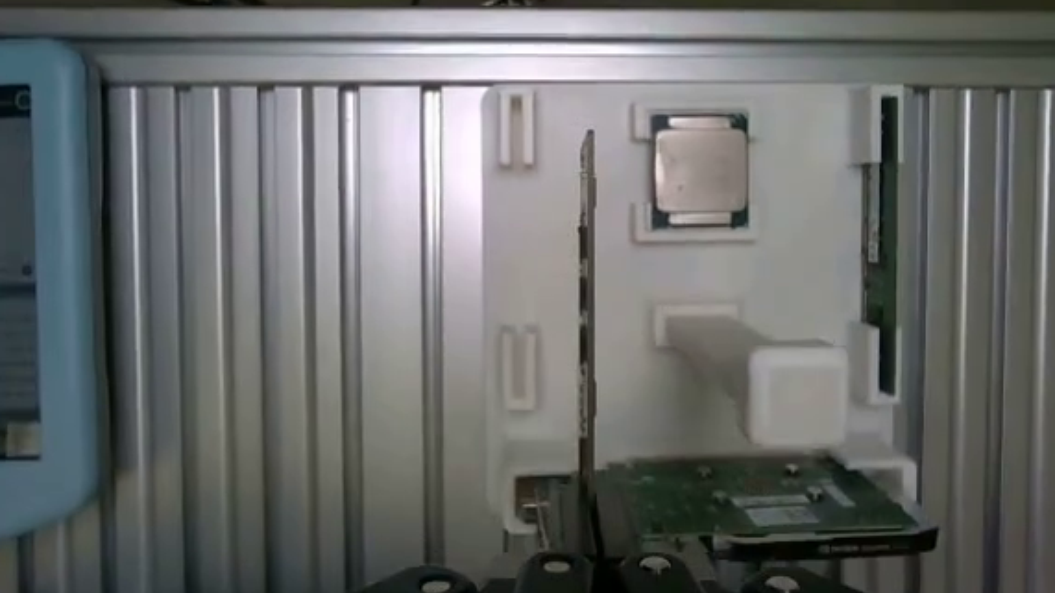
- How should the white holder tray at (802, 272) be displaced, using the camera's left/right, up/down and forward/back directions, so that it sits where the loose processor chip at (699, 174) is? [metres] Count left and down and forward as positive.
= [+0.05, -0.04, -0.01]
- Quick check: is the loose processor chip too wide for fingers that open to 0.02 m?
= yep
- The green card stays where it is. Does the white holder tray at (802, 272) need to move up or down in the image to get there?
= down
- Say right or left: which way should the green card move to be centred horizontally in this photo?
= left
